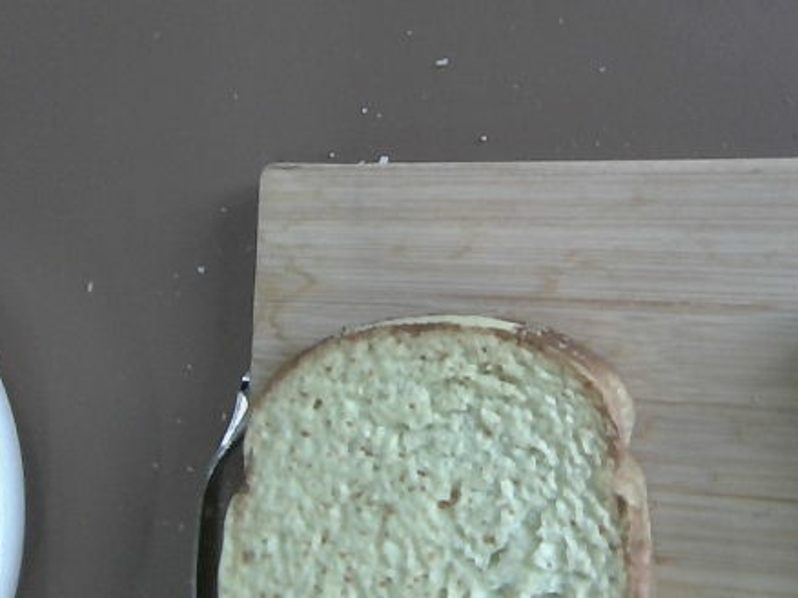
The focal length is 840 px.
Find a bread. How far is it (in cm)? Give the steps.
Location: (445, 487)
Edge pixels: (246, 479), (642, 479)
Apparent size = 642 - 246 = 396 px
True size ~ 10.9 cm
Depth = focal length * true size / apparent size = 840 * 10.9 / 396 = 23.1 cm
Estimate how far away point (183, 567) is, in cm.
27.0
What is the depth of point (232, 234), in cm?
27.7
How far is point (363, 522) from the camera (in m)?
0.227
